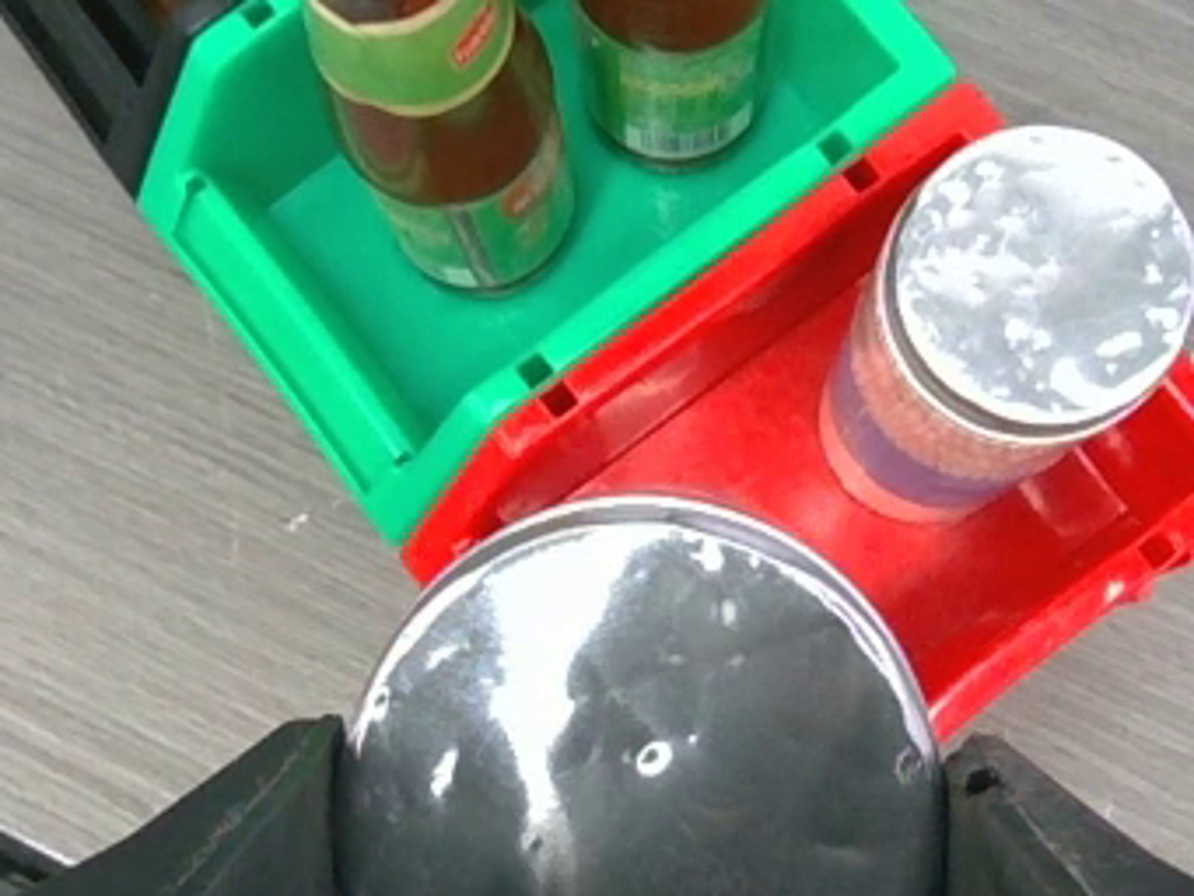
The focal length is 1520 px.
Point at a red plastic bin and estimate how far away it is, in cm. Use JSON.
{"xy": [677, 435], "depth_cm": 42.8}
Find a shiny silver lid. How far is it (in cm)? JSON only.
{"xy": [635, 796], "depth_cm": 13.4}
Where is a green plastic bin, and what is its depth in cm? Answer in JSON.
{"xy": [400, 358], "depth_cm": 43.3}
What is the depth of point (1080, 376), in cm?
27.7
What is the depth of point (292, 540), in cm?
43.3
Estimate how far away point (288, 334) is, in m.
0.40
